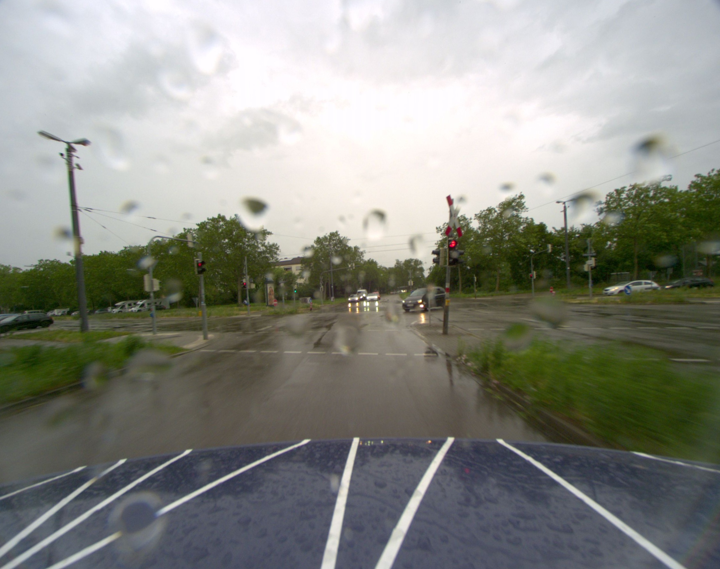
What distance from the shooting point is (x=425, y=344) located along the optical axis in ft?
27.7

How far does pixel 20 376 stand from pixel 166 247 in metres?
62.0

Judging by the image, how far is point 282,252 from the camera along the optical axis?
1939 inches

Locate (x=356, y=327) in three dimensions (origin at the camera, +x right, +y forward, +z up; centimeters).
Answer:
(-18, 1279, -203)

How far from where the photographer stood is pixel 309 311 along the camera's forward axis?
1064 inches

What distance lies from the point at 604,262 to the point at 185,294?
3294 inches

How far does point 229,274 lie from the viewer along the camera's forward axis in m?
47.8

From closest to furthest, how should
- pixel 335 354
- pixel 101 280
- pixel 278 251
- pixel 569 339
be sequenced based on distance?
pixel 335 354
pixel 569 339
pixel 278 251
pixel 101 280

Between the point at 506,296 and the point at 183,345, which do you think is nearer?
the point at 183,345

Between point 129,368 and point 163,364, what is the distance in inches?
34.2

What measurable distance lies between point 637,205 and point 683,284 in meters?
15.5

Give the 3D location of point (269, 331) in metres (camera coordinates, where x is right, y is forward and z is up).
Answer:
(-4.36, 13.29, -2.29)

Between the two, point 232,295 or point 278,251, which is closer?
point 278,251

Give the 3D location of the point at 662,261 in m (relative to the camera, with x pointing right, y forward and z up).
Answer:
(46.50, 43.86, 3.36)

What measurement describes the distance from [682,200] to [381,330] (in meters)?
42.2

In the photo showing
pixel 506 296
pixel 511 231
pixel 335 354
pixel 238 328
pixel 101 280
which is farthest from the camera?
pixel 101 280

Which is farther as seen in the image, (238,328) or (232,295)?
(232,295)

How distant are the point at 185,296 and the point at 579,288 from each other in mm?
78190

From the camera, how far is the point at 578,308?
15.6 meters

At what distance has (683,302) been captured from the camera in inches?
610

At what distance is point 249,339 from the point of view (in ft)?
36.0

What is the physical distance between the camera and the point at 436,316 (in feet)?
49.8

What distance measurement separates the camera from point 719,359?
5.69m
